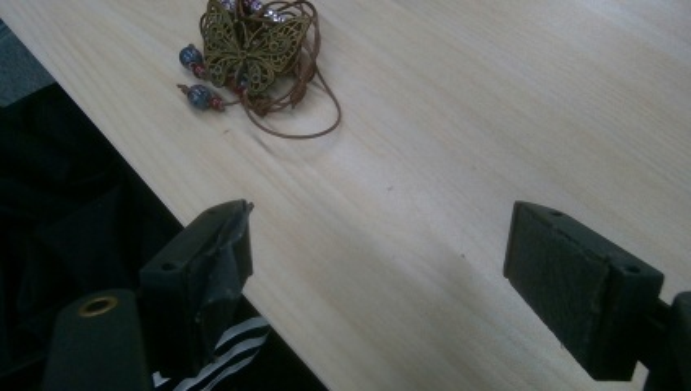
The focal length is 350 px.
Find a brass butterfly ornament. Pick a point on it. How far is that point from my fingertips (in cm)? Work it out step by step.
Where the fingertips would meet: pixel (372, 222), depth ≈ 11.2 cm
Brass butterfly ornament: pixel (263, 39), depth ≈ 14.4 cm
Ahead = object depth − fingertip depth = 14.4 − 11.2 = 3.2 cm
Right of the fingertips ≈ -4.2 cm
Down from the fingertips ≈ -7.2 cm
Distance = √(ahead² + right² + down²) = √(3.2² + (-4.2)² + (-7.2)²) = 8.9 cm
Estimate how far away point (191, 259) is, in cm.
6.6
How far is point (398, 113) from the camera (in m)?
0.149
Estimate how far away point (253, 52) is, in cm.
14.3
